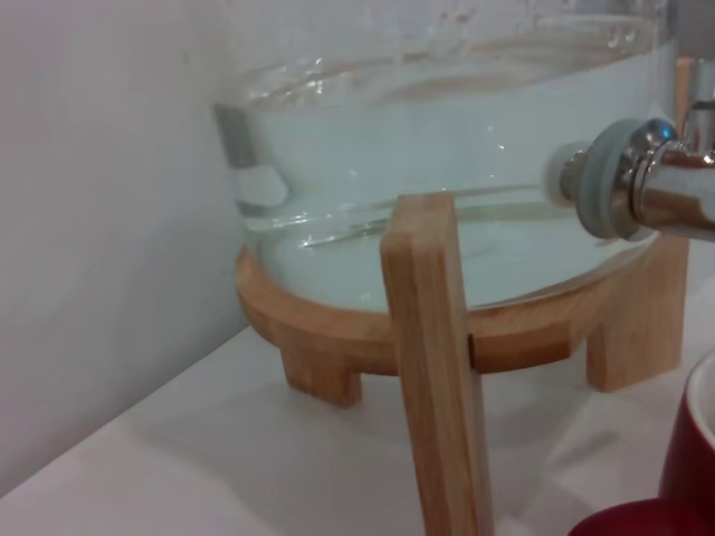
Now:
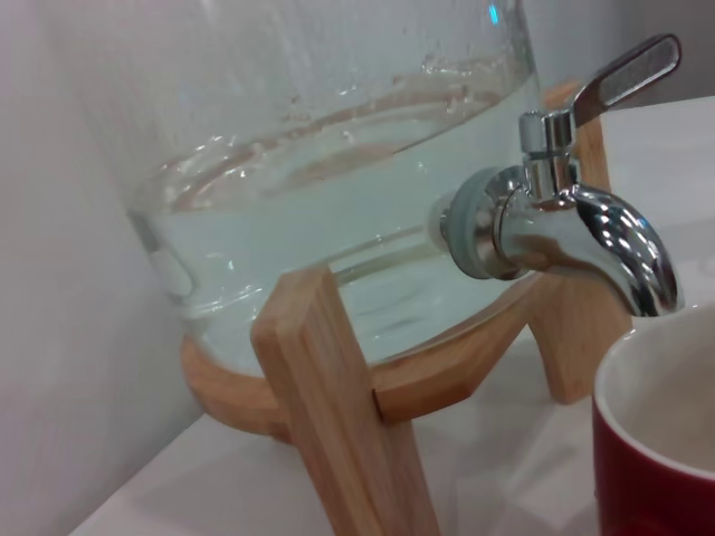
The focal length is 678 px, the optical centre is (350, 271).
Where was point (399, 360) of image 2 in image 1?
[497, 308]
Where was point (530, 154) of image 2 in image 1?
[697, 103]
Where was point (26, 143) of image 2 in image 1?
[79, 34]
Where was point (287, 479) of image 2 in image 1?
[304, 429]
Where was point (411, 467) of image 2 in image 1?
[481, 425]
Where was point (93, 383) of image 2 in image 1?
[107, 302]
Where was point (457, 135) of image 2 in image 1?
[611, 74]
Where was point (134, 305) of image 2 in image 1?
[160, 228]
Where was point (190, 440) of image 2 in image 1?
[197, 377]
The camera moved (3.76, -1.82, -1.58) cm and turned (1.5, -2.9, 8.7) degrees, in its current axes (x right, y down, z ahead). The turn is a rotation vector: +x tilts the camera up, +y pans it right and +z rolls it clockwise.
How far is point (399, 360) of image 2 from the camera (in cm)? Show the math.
Match in image 1: (497, 308)
Lens distortion: small
Corrected for the turn = (497, 308) rotated by (-1.5, 2.9, -8.7) degrees = (539, 301)
Parallax in x = 539 − 399 = 140 px
Pixels from centre = 539 − 350 = 189 px
Depth = (focal length × move right − pixels from centre × move ahead) ÷ parallax = (678 × 3.76 − 189 × (-1.58)) ÷ 140 = (2549.28 − (-298.62)) ÷ 140 = 2847.9 ÷ 140 = 20.3 cm
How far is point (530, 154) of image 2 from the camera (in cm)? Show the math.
Match in image 1: (697, 103)
Lens distortion: small
Corrected for the turn = (697, 103) rotated by (-1.5, 2.9, -8.7) degrees = (710, 63)
Parallax in x = 710 − 530 = 180 px
Pixels from centre = 710 − 350 = 360 px
Depth = (focal length × move right − pixels from centre × move ahead) ÷ parallax = (678 × 3.76 − 360 × (-1.58)) ÷ 180 = (2549.28 − (-568.8)) ÷ 180 = 3118.08 ÷ 180 = 17.3 cm
